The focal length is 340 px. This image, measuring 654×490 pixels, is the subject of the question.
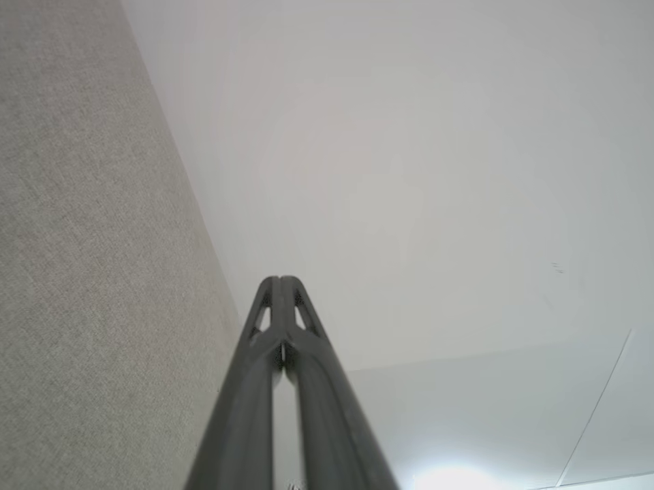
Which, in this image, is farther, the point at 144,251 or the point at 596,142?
the point at 596,142

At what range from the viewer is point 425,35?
1.563 feet

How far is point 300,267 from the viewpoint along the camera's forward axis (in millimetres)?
700

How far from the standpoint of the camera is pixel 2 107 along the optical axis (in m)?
0.15

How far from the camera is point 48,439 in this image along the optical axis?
151 mm

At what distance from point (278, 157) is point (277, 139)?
31mm

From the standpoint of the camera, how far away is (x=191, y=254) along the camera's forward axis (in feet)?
1.11

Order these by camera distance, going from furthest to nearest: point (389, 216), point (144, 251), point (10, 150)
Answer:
1. point (389, 216)
2. point (144, 251)
3. point (10, 150)

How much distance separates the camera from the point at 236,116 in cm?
52.6

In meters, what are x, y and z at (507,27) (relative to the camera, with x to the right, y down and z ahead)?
(0.240, -0.292, 0.460)

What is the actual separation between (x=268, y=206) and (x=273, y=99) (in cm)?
19.3

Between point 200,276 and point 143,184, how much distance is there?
12.4 centimetres

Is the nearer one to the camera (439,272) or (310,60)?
(310,60)

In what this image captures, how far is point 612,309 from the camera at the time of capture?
729 millimetres

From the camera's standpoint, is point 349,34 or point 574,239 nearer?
point 349,34

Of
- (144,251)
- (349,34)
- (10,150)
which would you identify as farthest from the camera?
(349,34)

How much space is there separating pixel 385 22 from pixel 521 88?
8.56 inches

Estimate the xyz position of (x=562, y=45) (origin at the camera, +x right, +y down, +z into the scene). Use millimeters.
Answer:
(316, -268, 469)

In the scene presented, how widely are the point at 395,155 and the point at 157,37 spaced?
41.1cm

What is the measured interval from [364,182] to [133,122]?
0.40 m

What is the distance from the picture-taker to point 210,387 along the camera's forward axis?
1.062ft

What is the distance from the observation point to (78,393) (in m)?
0.17

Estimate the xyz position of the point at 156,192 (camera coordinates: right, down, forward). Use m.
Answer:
(-0.157, -0.048, 0.289)
